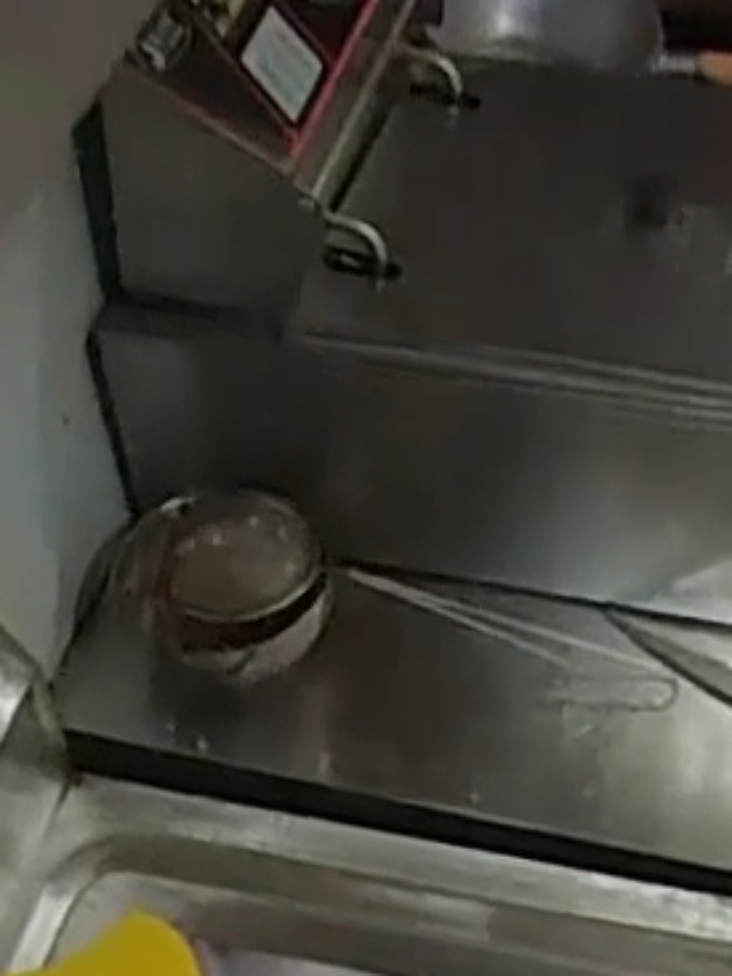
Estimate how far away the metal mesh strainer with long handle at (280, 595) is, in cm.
79.6
